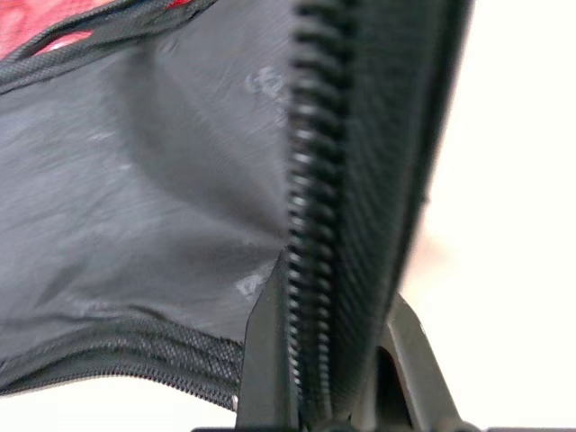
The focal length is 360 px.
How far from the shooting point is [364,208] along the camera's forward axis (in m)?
0.074

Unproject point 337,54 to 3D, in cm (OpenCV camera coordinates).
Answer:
(1.1, -3.2, 7.0)

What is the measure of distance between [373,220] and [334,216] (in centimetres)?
1.0

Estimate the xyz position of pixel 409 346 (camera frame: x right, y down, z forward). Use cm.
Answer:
(2.3, 2.4, 6.6)

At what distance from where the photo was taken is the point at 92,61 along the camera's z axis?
0.170m

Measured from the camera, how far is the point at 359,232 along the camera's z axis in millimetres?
73

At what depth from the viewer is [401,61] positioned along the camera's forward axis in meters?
0.071

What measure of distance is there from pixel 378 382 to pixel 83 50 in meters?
0.192

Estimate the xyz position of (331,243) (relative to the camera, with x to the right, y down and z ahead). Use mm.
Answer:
(10, 6, 71)

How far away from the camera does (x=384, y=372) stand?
68 mm

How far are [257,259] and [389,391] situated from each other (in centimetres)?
5.0

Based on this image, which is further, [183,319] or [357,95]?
[183,319]

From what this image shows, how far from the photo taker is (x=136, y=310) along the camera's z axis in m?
0.112

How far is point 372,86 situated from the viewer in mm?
72

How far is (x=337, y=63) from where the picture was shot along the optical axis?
69 millimetres

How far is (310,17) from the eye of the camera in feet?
0.247

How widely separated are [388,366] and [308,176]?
39 millimetres

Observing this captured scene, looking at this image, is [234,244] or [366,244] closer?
[366,244]

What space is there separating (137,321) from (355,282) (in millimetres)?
73

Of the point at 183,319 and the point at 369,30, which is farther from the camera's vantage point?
the point at 183,319

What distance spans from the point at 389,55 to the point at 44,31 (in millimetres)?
184
